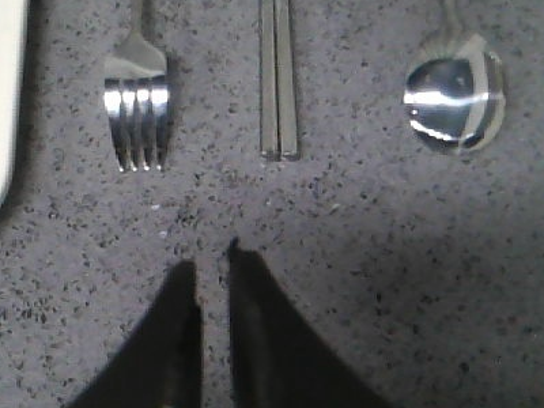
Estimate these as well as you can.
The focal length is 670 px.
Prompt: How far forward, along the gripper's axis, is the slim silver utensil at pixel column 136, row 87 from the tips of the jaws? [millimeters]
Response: 141

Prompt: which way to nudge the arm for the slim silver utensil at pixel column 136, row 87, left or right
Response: left

